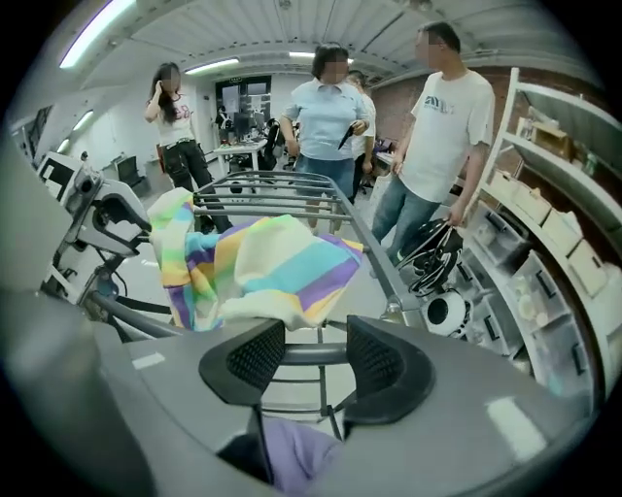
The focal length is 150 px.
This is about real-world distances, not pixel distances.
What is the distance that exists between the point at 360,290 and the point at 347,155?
3.296ft

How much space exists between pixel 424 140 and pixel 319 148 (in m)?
0.618

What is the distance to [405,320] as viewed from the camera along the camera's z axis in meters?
0.120

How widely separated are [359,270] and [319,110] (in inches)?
49.18

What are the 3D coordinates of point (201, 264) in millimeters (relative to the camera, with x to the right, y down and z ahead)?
(-166, 29, 189)

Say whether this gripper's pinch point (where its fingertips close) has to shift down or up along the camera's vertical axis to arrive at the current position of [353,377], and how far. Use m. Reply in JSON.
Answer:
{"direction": "down", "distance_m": 0.736}

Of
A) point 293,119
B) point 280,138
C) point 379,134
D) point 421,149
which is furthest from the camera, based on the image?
point 379,134

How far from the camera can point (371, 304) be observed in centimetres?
104.8

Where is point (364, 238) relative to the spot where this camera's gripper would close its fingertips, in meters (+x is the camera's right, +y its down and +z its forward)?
(0.090, -0.064, 0.121)

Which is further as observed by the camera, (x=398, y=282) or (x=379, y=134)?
(x=379, y=134)

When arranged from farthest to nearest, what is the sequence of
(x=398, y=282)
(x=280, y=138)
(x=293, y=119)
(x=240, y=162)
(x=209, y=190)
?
(x=240, y=162) → (x=280, y=138) → (x=293, y=119) → (x=209, y=190) → (x=398, y=282)

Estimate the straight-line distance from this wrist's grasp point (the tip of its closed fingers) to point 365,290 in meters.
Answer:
1.160

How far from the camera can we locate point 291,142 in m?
0.878

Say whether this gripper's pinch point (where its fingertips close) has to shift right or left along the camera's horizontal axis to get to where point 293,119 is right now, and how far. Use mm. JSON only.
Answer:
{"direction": "left", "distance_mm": 123}

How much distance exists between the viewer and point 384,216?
108.8 cm

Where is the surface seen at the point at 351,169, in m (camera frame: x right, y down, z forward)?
(0.269, -0.533, 0.952)

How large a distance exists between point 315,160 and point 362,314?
112.4cm

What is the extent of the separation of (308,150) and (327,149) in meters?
0.122

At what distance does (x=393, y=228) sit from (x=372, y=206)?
42.1 centimetres

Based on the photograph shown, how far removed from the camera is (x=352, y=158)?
35.81 inches

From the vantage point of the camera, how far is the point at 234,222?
65.29 inches

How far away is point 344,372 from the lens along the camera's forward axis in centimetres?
70.8

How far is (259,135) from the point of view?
7.610 feet

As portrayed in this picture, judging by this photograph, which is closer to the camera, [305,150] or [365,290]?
[305,150]

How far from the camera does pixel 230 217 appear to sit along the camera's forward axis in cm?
173.6

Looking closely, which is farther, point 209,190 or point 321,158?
point 321,158

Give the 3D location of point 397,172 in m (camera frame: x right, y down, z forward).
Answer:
(0.571, -0.496, 0.863)
